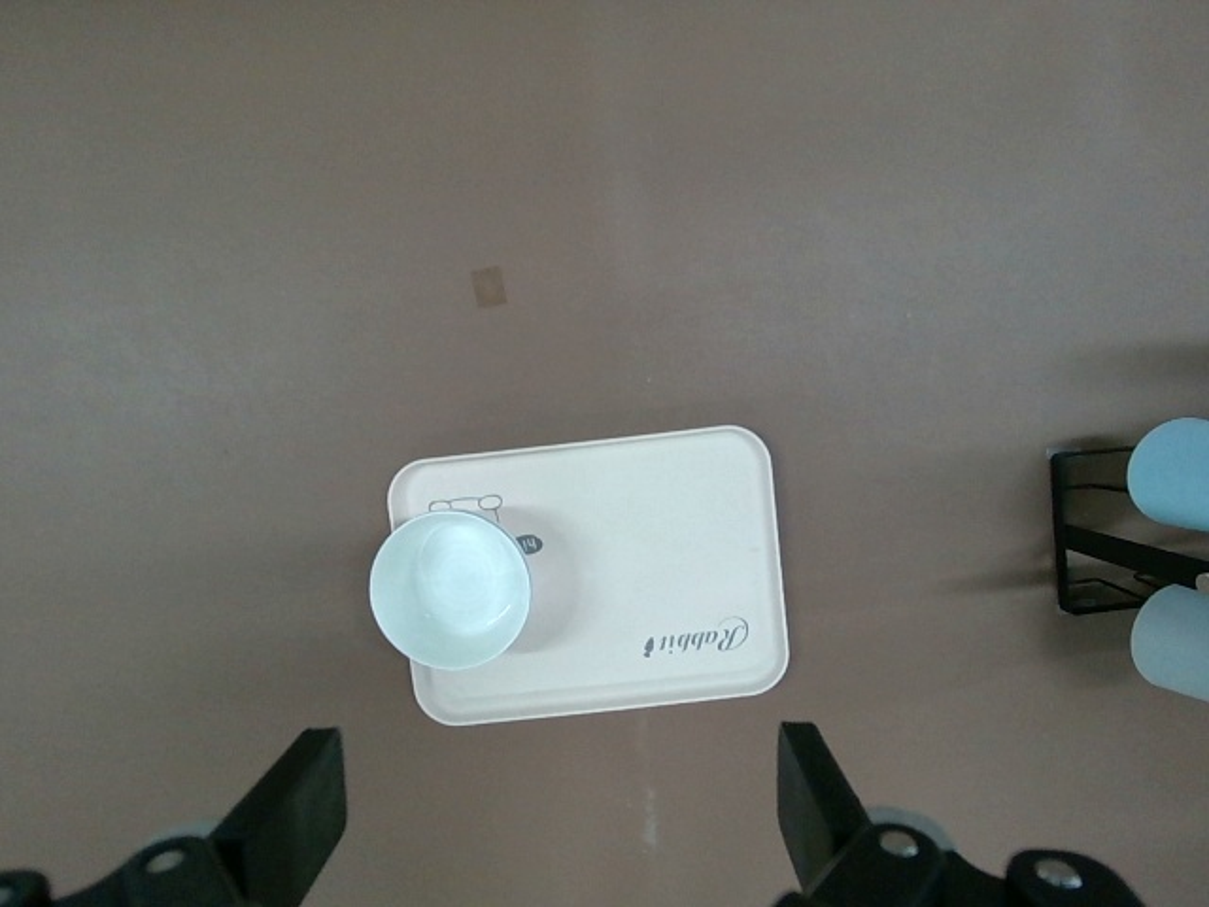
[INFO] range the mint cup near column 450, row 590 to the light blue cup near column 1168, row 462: 514 millimeters
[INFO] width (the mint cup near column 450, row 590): 118 millimeters
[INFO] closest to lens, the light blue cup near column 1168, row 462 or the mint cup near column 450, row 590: the light blue cup
